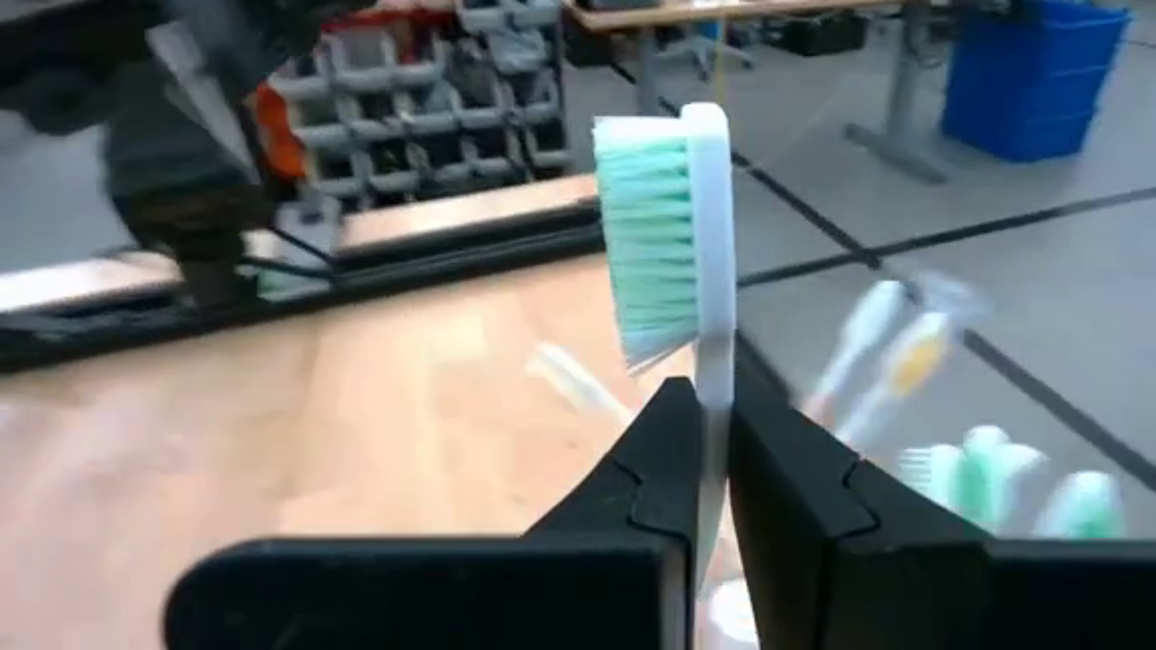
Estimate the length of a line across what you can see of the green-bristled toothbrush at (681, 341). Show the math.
True size: about 1.7 cm
Endpoints: (624, 348), (734, 336)
Size in pixels = sqrt((734 - 624)^2 + (348 - 336)^2) = 111 px
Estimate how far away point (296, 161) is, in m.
2.005
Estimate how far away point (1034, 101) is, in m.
2.609
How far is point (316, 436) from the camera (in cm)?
42.8
